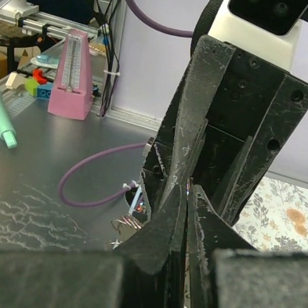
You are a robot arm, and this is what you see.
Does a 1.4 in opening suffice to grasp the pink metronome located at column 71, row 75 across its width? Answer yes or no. No.
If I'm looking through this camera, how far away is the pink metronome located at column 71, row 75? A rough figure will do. 80 cm.
